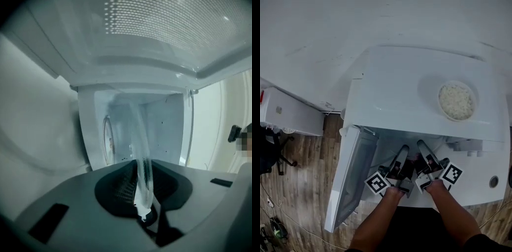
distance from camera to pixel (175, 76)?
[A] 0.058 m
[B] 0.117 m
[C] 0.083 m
[C]
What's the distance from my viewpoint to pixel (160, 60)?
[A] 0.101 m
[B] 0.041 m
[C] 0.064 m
[C]
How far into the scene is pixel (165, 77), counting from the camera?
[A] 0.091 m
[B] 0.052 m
[A]
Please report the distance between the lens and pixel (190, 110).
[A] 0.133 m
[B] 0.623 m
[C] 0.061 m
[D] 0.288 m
[A]
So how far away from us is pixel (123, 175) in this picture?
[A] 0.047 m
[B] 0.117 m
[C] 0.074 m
[C]
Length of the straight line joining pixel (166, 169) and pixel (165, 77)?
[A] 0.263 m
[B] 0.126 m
[B]
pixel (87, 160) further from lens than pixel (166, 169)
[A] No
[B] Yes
[B]
